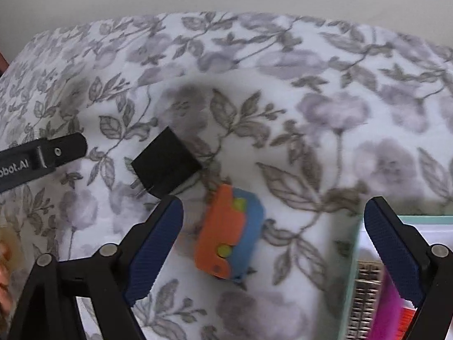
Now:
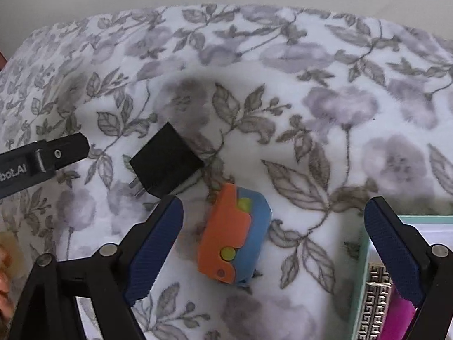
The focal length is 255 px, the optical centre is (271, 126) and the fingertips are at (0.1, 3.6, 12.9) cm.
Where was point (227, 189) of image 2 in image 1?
[223, 189]
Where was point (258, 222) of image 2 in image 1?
[252, 221]
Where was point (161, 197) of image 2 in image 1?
[161, 197]
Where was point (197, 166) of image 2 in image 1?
[195, 169]
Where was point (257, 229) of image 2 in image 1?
[251, 228]
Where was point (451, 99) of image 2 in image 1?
[442, 104]
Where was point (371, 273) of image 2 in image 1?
[360, 271]
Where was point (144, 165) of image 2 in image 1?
[145, 168]
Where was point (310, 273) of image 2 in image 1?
[302, 270]
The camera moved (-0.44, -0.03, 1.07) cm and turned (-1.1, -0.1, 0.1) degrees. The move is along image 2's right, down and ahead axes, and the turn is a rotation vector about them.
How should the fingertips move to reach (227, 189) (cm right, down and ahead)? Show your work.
Match in image 1: (223, 189)
Lens distortion: small
Corrected for the turn = (223, 189) rotated by (1.1, 0.1, -0.1) degrees = (224, 184)
Parallax in y = 184 − 189 = -5 px, too small to triangulate
Depth ≈ 17.8 cm
Right of the camera ≈ -3.2 cm
Down from the camera ≈ 4.5 cm
Offset = (right, down, depth) − fingertips = (-3.2, 4.5, 17.8) − (0.1, 3.6, 12.9) = (-3.3, 0.9, 4.9) cm
Between the fingers? no
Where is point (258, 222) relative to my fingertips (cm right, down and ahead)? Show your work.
Match in image 1: (252, 221)
Lens distortion: small
Corrected for the turn = (252, 221) rotated by (1.1, 0.1, -0.1) degrees = (253, 215)
Parallax in y = 215 − 222 = -7 px, too small to triangulate
Depth ≈ 16.9 cm
Right of the camera ≈ -0.9 cm
Down from the camera ≈ 6.6 cm
Offset = (right, down, depth) − fingertips = (-0.9, 6.6, 16.9) − (0.1, 3.6, 12.9) = (-1.0, 3.0, 4.0) cm
Between the fingers? no
